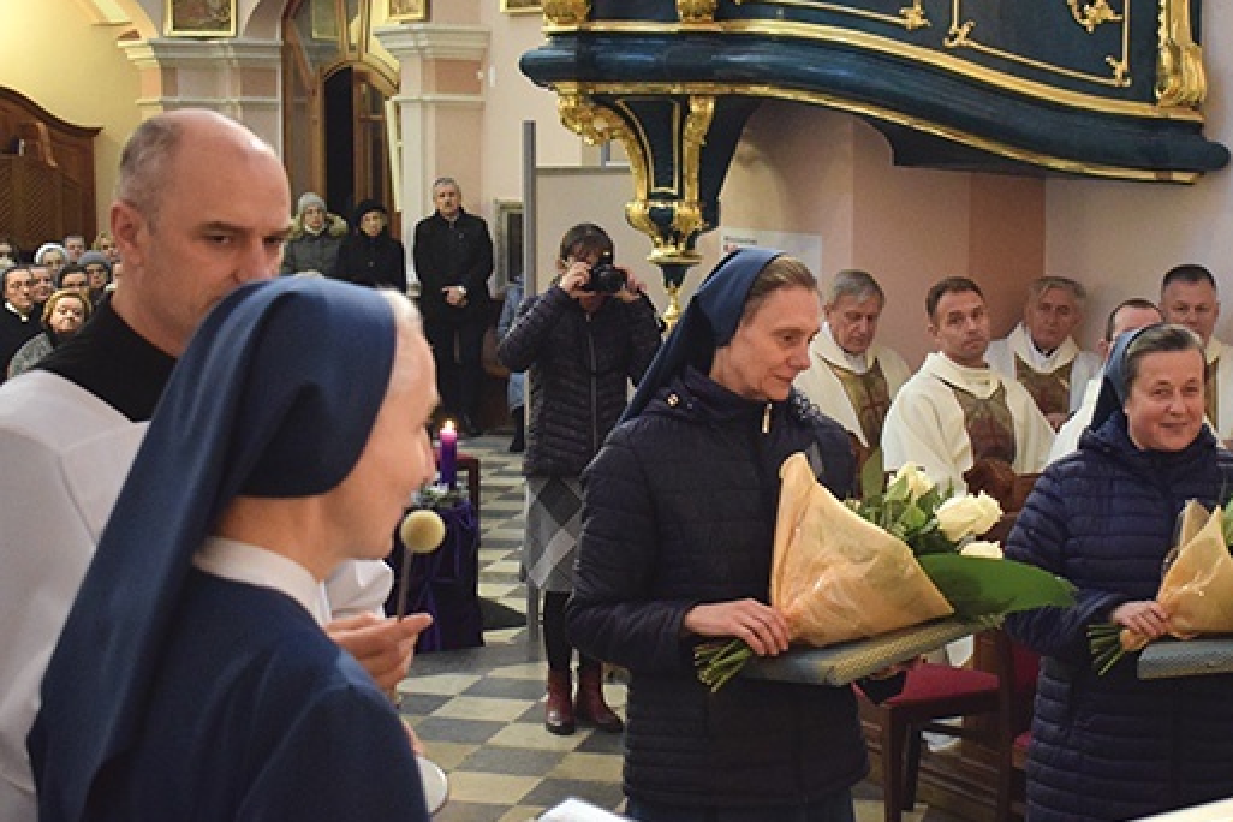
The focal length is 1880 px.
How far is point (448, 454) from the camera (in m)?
6.762
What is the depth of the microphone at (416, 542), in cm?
209.2
